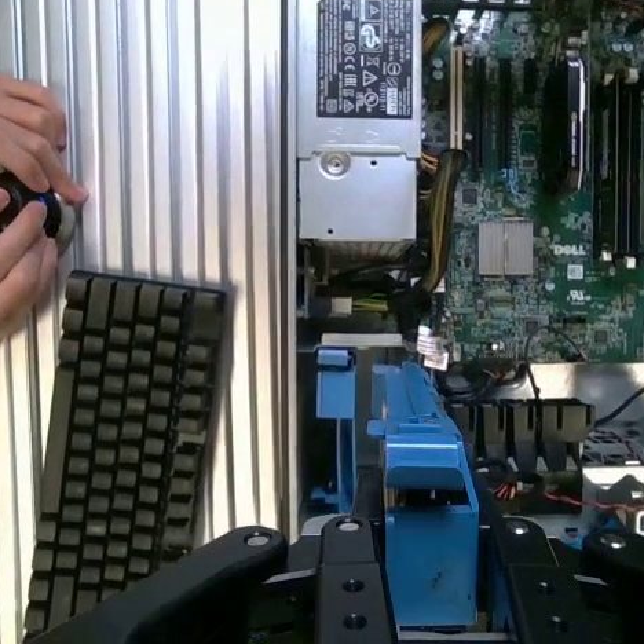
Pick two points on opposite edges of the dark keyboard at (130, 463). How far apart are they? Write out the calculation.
Physical span ≈ 12.1 cm
Edges: (45, 452), (199, 472)
Span in pixels = √((199 - 45)² + (472 - 452)²) = 155 px
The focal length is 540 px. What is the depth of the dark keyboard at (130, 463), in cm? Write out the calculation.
Distance from the camera = focal length × physical span / span in pixels = 540 × 12.1 / 155 = 42.2 cm
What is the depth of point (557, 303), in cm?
44.7
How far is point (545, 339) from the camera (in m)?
0.448
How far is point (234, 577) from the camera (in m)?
0.090
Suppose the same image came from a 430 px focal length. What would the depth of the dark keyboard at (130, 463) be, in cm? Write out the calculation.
Distance from the camera = focal length × physical span / span in pixels = 430 × 12.1 / 155 = 33.6 cm
